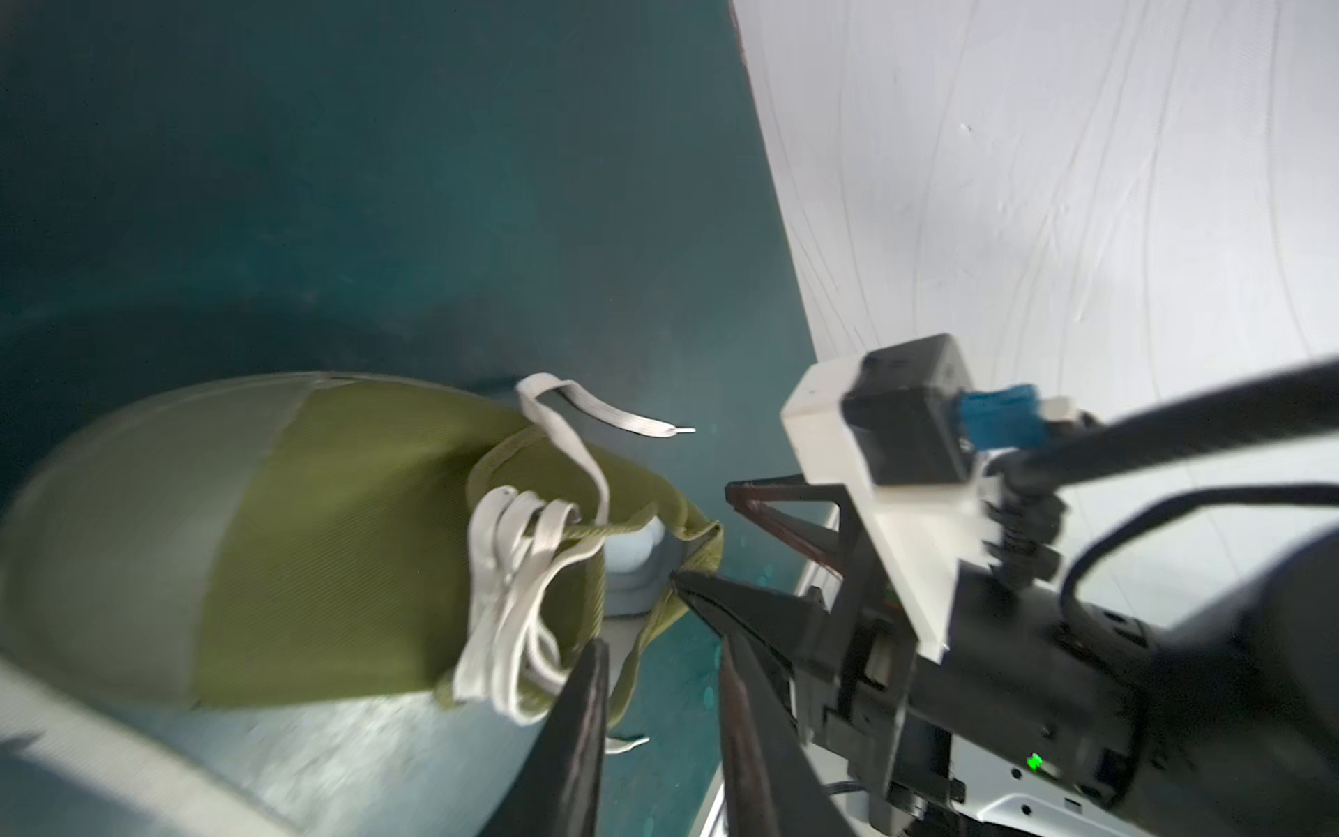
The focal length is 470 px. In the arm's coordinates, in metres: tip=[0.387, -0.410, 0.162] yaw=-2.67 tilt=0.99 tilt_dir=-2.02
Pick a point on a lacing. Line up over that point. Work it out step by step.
Lacing: pixel (522, 537)
Spot straight below the gripper: (475, 594)
Error right in the image ≈ 0.011 m
Error up in the image ≈ 0.015 m
Image right, in the arm's axes = (cos(yaw), sin(yaw)) = (cos(-2.67), sin(-2.67)) = (-0.891, -0.454)
Image up, in the arm's axes = (-sin(yaw), cos(yaw)) = (0.454, -0.891)
Move = error right × image right + error up × image up = 0.011 × (-0.891, -0.454) + 0.015 × (0.454, -0.891) = (-0.003, -0.018) m
Goal = tip + move = (0.387, -0.410) + (-0.003, -0.018) = (0.384, -0.428) m
Distance to move = √((-0.003)² + (-0.018)²) = 0.018 m
Lined up already (within 0.02 m)? 0.018 < 0.02, so yes
